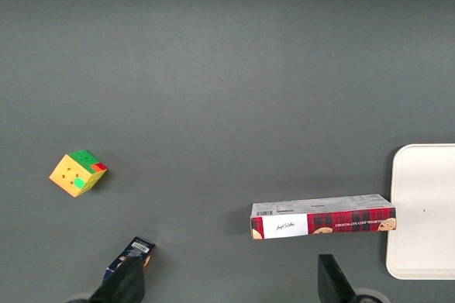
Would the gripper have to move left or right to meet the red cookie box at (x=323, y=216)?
right
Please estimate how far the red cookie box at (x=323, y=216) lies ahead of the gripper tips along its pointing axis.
~0.307 m
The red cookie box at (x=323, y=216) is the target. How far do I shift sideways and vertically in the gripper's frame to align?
right: 0.131 m and down: 0.091 m
